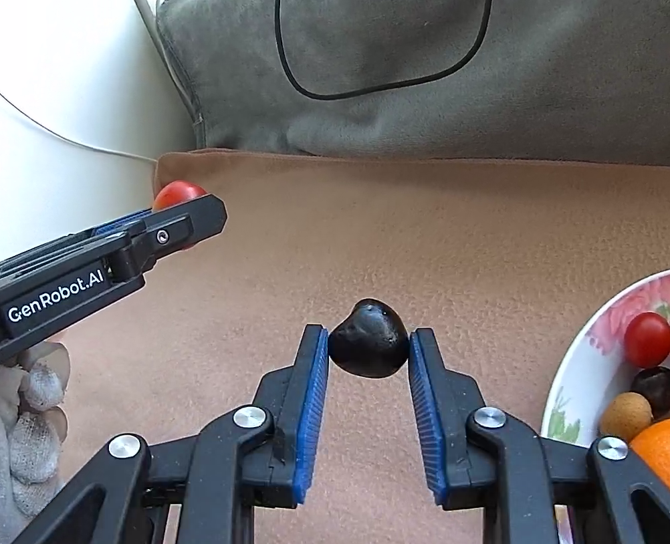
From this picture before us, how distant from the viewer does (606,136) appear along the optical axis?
0.709 ft

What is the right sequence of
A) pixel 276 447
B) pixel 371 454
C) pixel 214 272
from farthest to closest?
pixel 214 272
pixel 371 454
pixel 276 447

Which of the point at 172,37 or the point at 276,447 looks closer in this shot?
the point at 276,447

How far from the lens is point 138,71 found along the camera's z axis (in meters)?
0.37

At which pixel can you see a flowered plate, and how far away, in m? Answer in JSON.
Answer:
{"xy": [575, 368], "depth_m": 0.155}

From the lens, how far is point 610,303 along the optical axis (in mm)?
164

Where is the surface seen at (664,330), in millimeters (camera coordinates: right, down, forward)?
(143, 30, 137)

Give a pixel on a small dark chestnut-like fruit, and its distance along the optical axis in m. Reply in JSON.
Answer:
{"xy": [369, 348], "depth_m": 0.118}

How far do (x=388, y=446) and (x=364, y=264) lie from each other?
129mm

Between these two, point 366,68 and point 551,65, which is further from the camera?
point 366,68

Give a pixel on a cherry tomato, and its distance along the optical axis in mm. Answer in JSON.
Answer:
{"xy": [648, 339], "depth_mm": 141}

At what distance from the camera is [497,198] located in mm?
273

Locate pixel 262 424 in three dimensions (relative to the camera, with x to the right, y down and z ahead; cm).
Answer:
(-1.5, 3.1, 8.0)

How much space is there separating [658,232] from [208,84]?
41.9 centimetres

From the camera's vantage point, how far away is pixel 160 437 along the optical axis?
0.768ft

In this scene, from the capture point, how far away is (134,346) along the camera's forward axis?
0.30m

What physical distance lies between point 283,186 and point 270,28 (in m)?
0.14

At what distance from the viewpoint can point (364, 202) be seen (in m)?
0.32

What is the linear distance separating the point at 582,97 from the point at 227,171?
0.33 metres

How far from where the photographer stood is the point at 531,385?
185 mm
